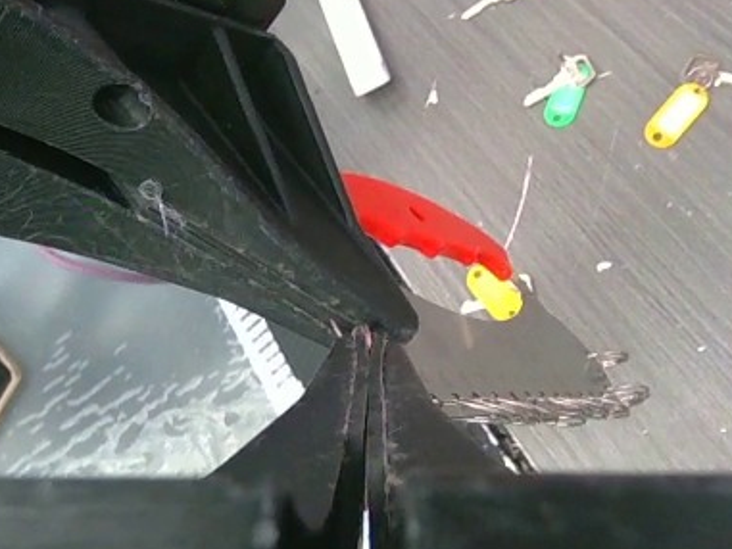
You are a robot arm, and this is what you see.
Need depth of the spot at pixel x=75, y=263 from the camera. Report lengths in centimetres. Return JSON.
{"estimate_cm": 70.5}
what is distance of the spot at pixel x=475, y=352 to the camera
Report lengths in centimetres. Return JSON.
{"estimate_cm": 20.5}
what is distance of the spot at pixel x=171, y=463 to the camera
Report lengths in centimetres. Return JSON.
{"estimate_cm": 60.4}
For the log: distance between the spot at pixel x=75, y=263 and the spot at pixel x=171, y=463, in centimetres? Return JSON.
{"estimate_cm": 22.2}
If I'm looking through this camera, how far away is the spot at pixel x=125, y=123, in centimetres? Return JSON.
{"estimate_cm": 13.1}
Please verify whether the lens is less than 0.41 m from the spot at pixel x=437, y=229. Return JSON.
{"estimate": true}
